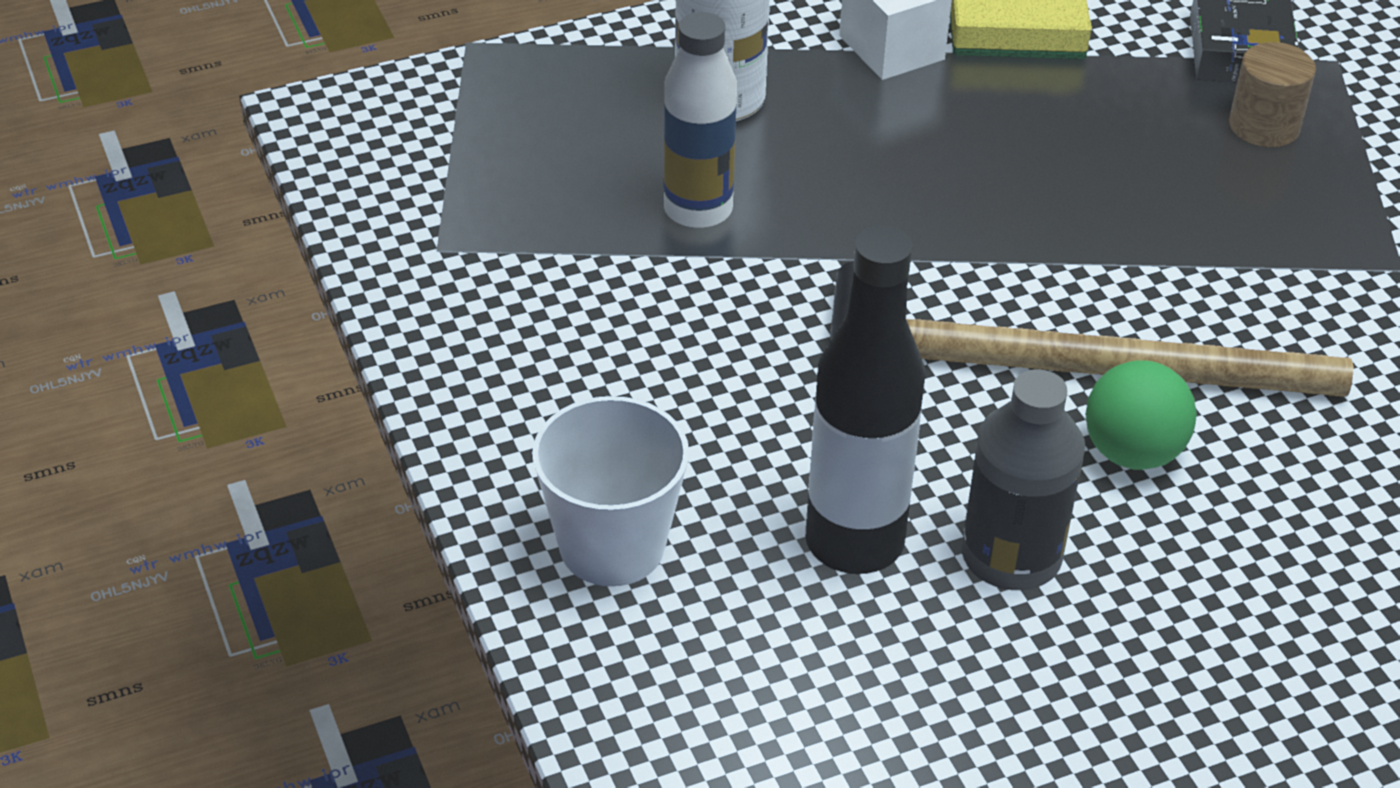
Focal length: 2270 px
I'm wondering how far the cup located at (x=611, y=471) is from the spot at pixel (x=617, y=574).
Around 0.07 metres.
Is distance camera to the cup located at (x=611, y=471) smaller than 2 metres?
Yep.
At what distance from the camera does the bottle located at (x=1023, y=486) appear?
1.27 metres or so.
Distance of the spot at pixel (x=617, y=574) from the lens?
That's 1.31 metres.
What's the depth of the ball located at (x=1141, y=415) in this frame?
It's 1.35 metres away.
